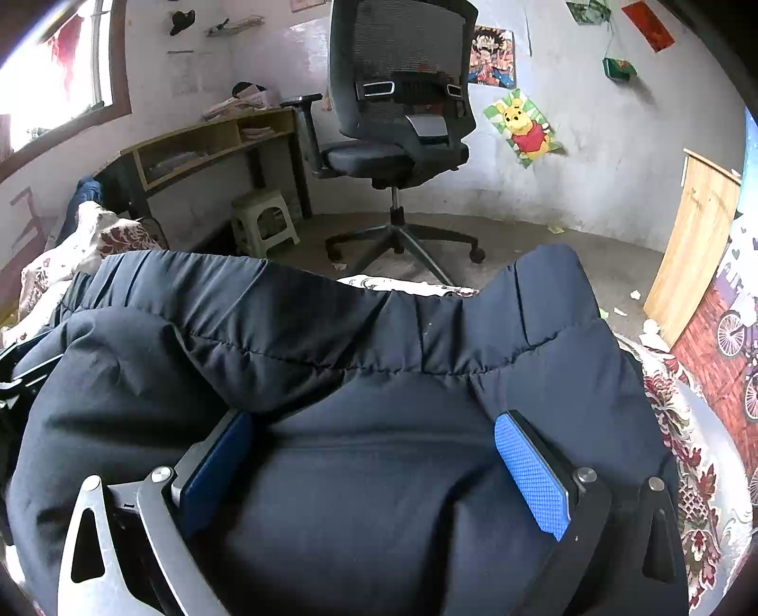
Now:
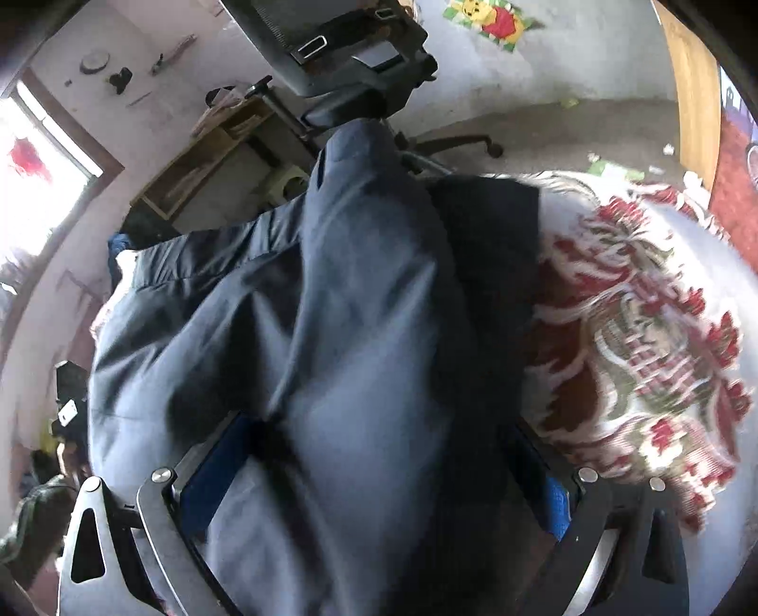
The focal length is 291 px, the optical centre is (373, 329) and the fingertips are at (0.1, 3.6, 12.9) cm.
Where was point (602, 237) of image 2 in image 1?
[655, 407]
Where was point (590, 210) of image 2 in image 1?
[644, 378]
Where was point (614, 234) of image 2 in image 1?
[657, 404]
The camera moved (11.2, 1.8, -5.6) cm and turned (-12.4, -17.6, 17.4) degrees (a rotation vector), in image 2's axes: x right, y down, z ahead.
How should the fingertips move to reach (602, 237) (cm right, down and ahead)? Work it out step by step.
In image 1: (655, 407)
Lens distortion: too large to triangulate
Depth ≈ 11.8 cm
Right of the camera ≈ 12.7 cm
Down from the camera ≈ -5.1 cm
From the fingertips = (right, down, depth) - fingertips = (12.7, -5.1, 11.8) - (0.1, 3.6, 12.9) = (12.6, -8.7, -1.1) cm
Between the fingers? no
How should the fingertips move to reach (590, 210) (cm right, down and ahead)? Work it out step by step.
In image 1: (644, 378)
Lens distortion: too large to triangulate
Depth ≈ 13.5 cm
Right of the camera ≈ 13.8 cm
Down from the camera ≈ -7.6 cm
From the fingertips = (right, down, depth) - fingertips = (13.8, -7.6, 13.5) - (0.1, 3.6, 12.9) = (13.7, -11.2, 0.6) cm
Between the fingers? no
